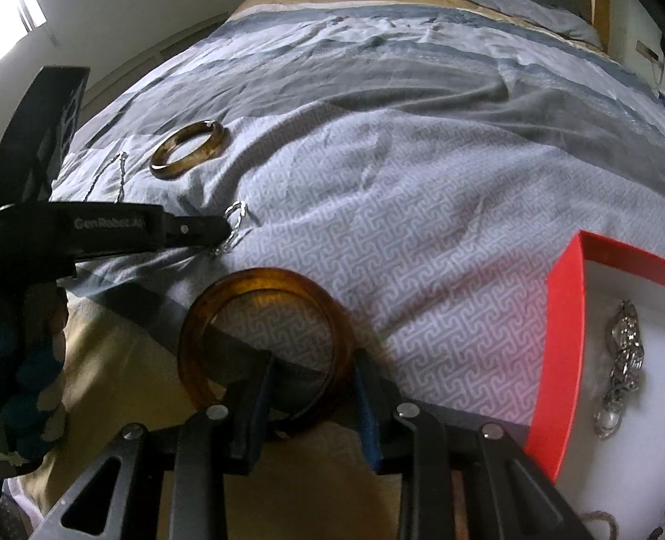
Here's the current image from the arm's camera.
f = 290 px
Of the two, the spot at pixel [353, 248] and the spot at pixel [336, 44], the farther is the spot at pixel [336, 44].
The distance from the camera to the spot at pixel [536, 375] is 8.7cm.
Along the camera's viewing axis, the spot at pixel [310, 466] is 8.4cm out.
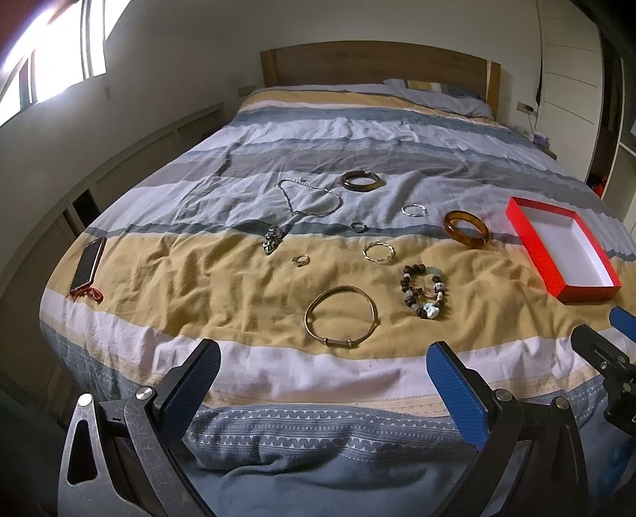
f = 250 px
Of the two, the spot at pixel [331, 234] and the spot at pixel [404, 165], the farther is the spot at pixel [404, 165].
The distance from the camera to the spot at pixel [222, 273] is 29.3cm.
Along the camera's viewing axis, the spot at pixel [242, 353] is 21.5cm out.
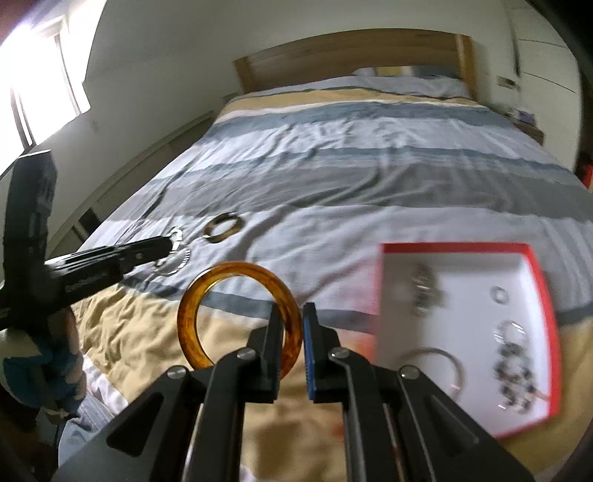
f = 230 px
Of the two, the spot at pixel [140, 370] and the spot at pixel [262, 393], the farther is the spot at pixel [140, 370].
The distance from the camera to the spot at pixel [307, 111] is 95.5cm.
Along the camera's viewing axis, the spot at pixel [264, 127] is 90.5cm out.
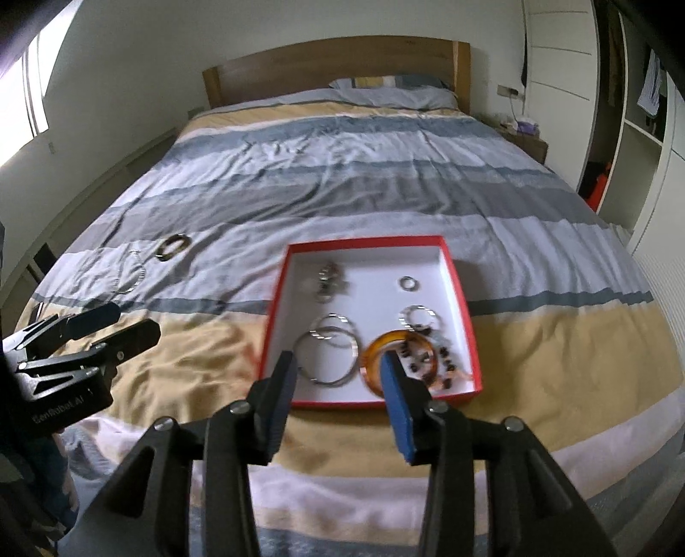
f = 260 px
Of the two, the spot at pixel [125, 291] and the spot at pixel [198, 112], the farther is the spot at pixel [198, 112].
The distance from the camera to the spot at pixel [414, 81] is 120.1cm.
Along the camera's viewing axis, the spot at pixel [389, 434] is 20.2cm out.
